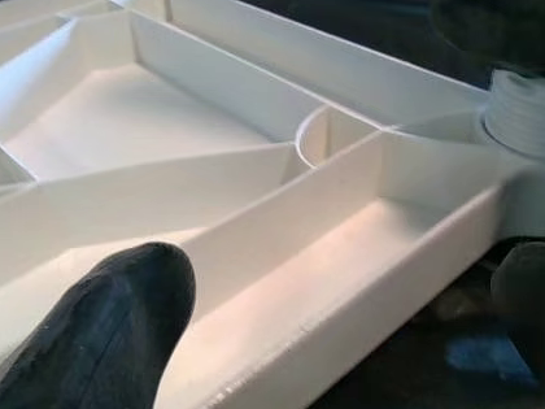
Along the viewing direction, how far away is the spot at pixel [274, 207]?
Around 17.7 centimetres
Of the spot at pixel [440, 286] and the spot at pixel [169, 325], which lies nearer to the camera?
The spot at pixel [169, 325]
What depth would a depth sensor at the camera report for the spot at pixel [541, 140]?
Around 16.7 centimetres
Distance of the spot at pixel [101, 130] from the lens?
Around 27.5 centimetres
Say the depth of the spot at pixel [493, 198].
Around 16.6 centimetres
